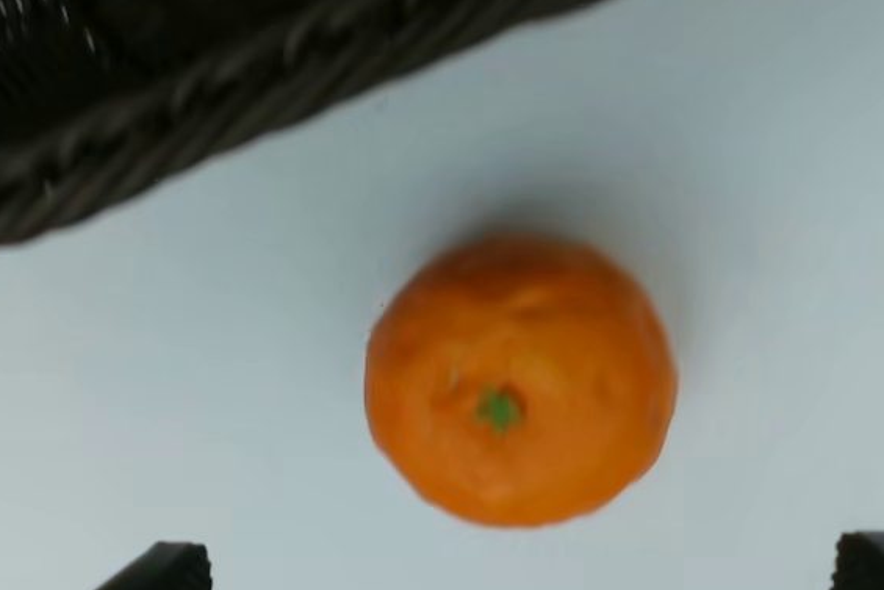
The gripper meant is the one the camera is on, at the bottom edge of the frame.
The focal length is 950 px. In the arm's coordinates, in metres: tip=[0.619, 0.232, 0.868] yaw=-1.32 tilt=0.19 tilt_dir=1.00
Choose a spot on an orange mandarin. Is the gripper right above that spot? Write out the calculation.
Orange mandarin: pixel (518, 379)
Where the gripper would land: (554, 381)
Offset right in the picture: about -0.007 m
Offset up in the picture: about 0.000 m
Picture right, in the arm's axes = (cos(yaw), sin(yaw)) = (cos(-1.32), sin(-1.32)) = (0.248, -0.969)
Picture up, in the arm's axes = (-sin(yaw), cos(yaw)) = (0.969, 0.248)
Move = offset right * picture right + offset up * picture up = -0.007 * (0.248, -0.969) + 0.000 * (0.969, 0.248) = (-0.002, 0.007) m
Target = tip + move = (0.619, 0.232) + (-0.002, 0.007) = (0.617, 0.239) m
Distance to move = sqrt((-0.002)^2 + 0.007^2) = 0.007 m
Lined up (within 0.02 m)? 0.007 < 0.02, so yes
